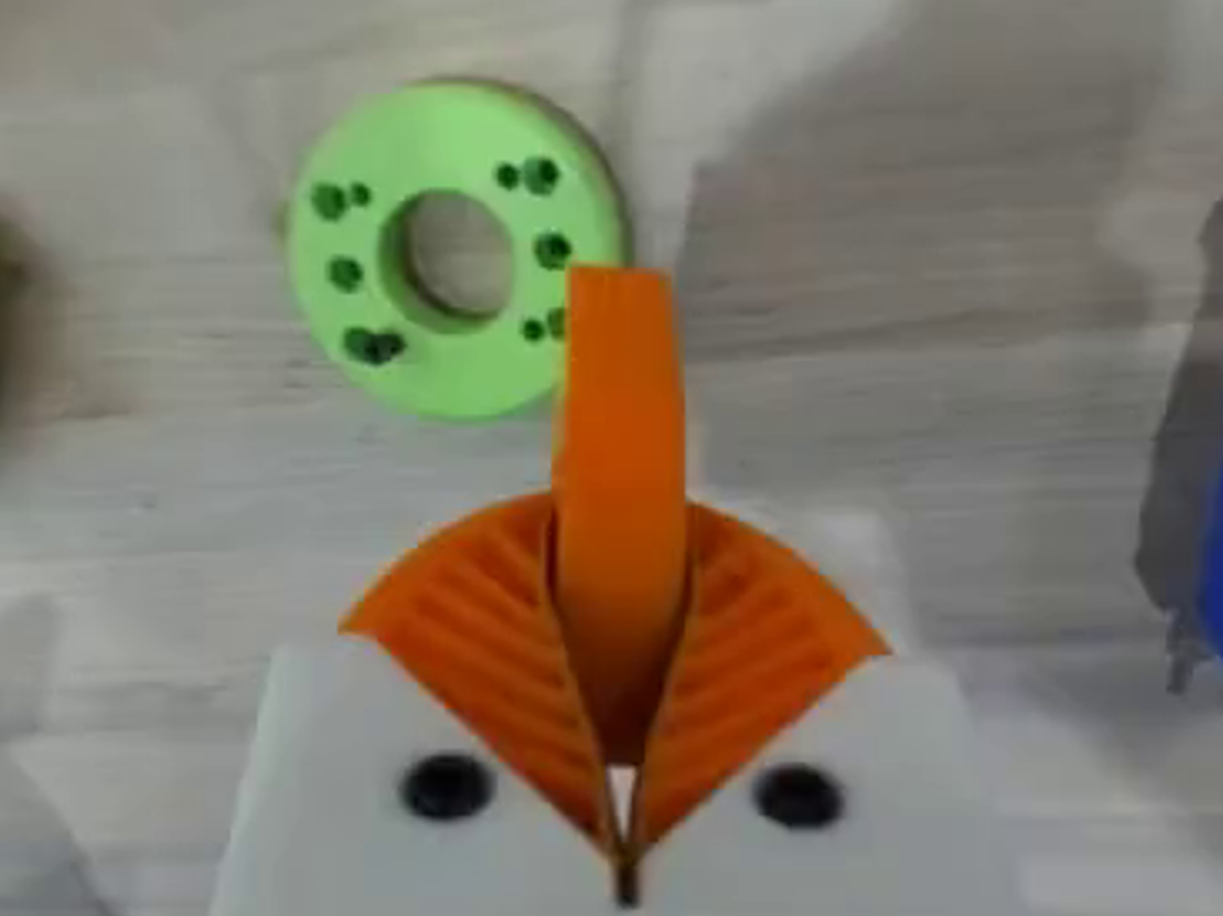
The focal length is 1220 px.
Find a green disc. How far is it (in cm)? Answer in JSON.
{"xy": [449, 135], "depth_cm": 30.9}
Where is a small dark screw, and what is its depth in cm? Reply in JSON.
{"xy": [449, 783], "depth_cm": 12.2}
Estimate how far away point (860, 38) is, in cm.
30.3
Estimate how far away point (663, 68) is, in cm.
31.3
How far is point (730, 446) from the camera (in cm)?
34.5
